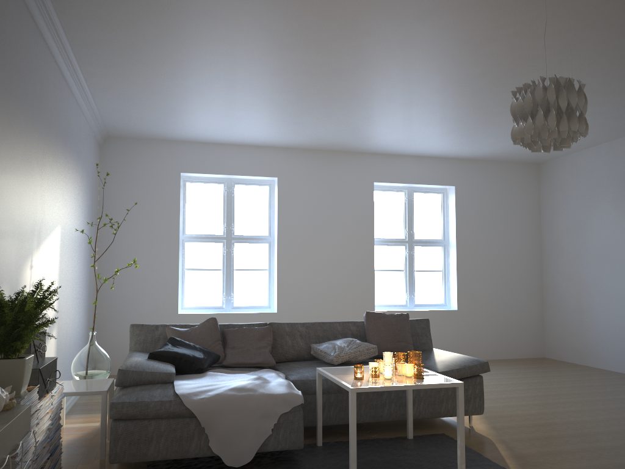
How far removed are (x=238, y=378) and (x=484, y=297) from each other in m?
4.98

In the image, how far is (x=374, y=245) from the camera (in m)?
7.18

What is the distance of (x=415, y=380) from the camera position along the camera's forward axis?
312cm

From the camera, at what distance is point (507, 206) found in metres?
7.72

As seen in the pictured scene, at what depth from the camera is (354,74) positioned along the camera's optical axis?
4481mm

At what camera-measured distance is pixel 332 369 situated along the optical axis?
354 centimetres

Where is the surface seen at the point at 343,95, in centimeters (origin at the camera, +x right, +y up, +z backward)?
(29, 136, -500)

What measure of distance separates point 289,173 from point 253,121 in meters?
1.27

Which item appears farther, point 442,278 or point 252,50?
point 442,278

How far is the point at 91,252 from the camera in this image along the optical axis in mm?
5917

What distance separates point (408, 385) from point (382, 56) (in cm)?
249

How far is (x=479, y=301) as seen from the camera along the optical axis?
24.6 ft

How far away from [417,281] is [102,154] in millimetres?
4406

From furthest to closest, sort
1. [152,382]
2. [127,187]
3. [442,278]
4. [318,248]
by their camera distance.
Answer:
[442,278], [318,248], [127,187], [152,382]

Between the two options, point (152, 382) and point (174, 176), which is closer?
point (152, 382)

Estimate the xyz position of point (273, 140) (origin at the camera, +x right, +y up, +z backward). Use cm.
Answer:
(-48, 125, -659)

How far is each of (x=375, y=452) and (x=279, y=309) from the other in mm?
3532

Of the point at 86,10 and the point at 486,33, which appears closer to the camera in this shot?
the point at 86,10

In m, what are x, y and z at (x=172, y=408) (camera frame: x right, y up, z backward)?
(-0.78, -0.91, -3.00)

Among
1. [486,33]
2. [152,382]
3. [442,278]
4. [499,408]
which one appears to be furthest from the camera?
[442,278]

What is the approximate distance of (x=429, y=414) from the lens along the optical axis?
3.87 metres

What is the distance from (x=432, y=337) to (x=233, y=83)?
4372mm

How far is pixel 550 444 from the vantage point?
3570mm
